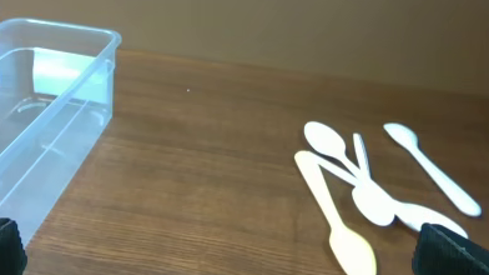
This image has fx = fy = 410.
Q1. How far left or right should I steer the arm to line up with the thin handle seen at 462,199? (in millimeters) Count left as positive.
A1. -240

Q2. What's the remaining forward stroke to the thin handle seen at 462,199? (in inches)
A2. 9.8

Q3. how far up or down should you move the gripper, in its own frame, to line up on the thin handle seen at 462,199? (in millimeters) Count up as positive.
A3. -190

